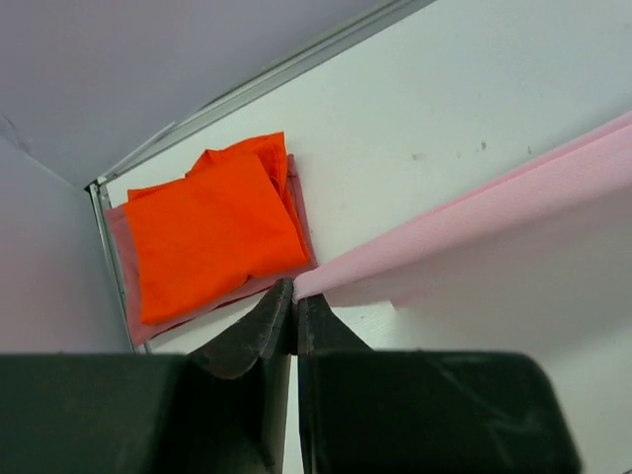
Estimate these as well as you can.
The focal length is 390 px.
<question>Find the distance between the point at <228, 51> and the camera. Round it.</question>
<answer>25 in</answer>
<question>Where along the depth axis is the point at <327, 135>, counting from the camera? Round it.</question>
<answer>25 in</answer>
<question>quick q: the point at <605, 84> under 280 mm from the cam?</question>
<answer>nope</answer>
